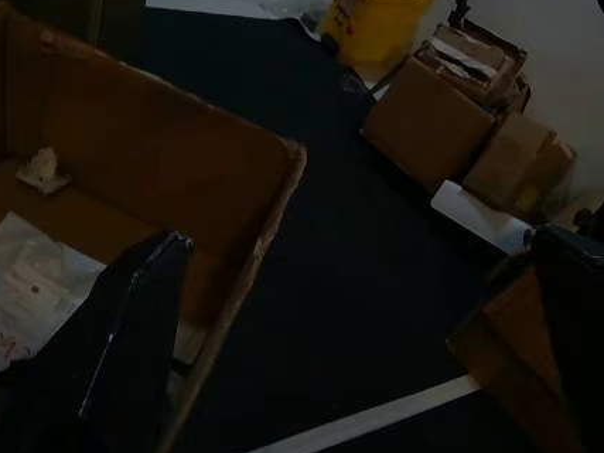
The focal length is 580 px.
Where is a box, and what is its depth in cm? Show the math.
Position in the image: (525, 160)
Opposite edges: (495, 205), (548, 128)
Apparent size = sqrt((548 - 495)**2 + (205 - 128)**2) = 93 px
Physical size ~ 19.8 cm
Distance = focal length * physical size / apparent size = 580 * 19.8 / 93 = 123.5 cm
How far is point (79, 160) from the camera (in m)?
0.580
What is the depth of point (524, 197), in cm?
125.3
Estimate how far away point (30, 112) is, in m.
0.558
